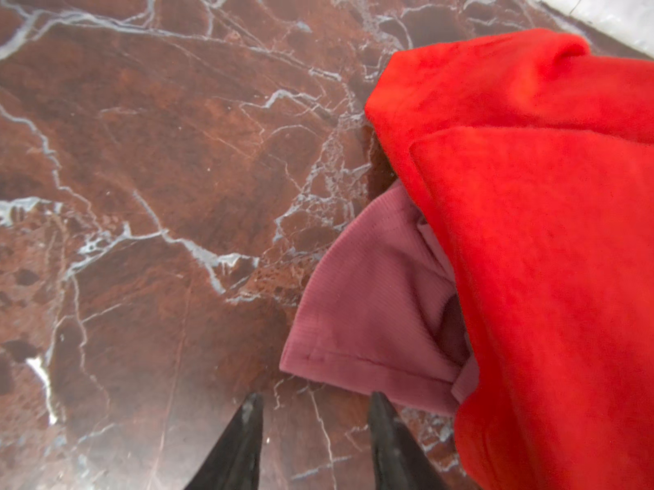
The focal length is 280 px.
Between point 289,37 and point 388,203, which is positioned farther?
point 289,37

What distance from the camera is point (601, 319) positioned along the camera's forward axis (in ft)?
0.233

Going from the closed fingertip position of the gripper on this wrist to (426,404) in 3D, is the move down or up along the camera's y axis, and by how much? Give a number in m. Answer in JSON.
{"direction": "down", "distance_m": 0.022}

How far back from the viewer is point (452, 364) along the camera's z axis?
0.453 feet

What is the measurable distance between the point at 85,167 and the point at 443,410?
0.658 ft

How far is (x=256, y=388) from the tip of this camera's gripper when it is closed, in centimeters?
4.2

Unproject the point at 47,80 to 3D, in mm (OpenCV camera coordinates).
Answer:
(-131, -73, 123)

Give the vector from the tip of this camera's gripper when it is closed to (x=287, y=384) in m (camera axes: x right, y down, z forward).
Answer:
(-0.013, 0.010, 0.034)

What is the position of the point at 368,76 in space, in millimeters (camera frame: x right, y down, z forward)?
(23, -90, 161)

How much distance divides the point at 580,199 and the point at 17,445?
0.214 metres

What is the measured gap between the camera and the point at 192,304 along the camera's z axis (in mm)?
124

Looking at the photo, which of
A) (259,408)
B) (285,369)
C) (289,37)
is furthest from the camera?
(289,37)

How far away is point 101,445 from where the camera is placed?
109 millimetres

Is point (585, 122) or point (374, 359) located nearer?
point (585, 122)

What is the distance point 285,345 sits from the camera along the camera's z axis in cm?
12.3

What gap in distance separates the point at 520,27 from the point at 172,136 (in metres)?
0.230

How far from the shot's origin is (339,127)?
0.500ft

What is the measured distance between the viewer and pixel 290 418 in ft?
0.415

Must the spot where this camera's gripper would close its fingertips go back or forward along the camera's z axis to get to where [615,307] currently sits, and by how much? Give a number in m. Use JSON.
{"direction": "back", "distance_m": 0.023}

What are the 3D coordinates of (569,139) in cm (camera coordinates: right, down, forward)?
(7.2, -3.0, 8.7)

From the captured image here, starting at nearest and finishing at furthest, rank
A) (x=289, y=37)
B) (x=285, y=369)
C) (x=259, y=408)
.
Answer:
(x=259, y=408)
(x=285, y=369)
(x=289, y=37)

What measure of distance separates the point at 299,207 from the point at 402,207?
0.165ft

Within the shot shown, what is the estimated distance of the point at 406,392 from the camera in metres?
0.135

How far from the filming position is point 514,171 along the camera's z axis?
0.085 meters

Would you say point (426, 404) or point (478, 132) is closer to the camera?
point (478, 132)

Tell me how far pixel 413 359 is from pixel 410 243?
5.3cm

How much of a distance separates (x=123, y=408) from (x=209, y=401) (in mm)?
35
